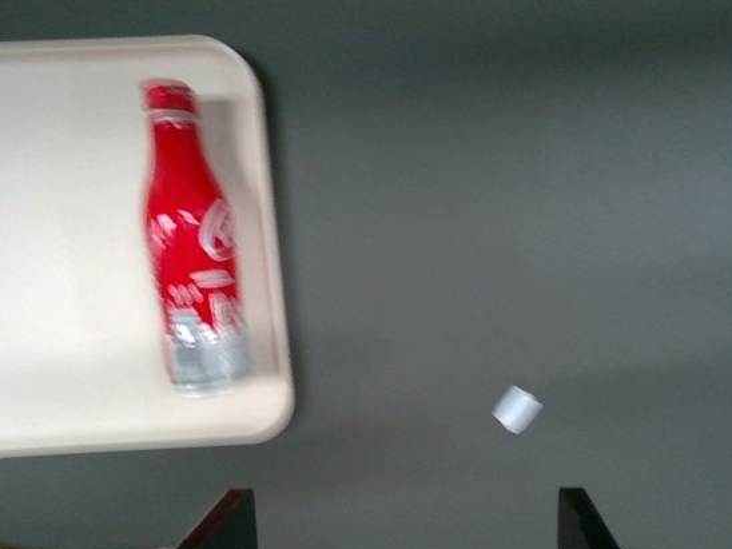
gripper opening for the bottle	0.052 m
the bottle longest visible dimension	0.196 m
